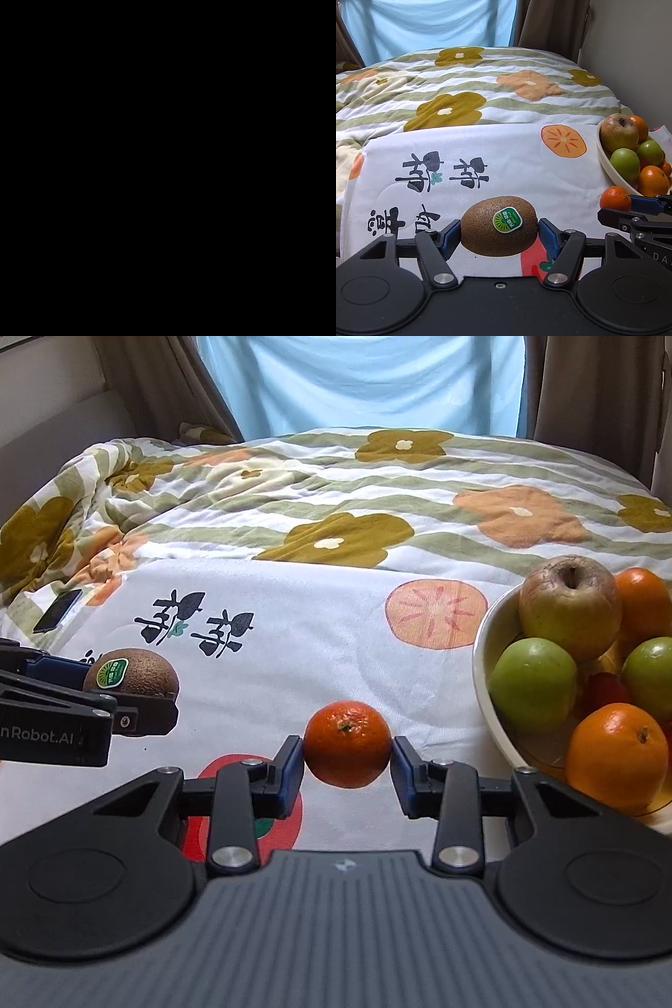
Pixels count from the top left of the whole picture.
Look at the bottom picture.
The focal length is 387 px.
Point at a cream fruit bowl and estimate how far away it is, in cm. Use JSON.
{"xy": [486, 667], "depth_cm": 21.2}
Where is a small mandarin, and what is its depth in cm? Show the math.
Position in the image: (348, 743)
Opposite edges: (345, 788), (348, 700)
Size in the image = √((348 − 345)² + (788 − 700)²) = 88 px
Actual size ≈ 3.2 cm
Distance from the camera = focal length × actual size ÷ size in the image = 387 × 3.2 ÷ 88 = 14.1 cm
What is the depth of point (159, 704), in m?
0.163
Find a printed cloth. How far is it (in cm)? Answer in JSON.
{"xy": [287, 657], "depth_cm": 27.8}
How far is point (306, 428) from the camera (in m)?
1.408
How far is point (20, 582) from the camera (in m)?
0.716
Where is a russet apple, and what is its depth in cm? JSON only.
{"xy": [569, 605], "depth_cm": 19.6}
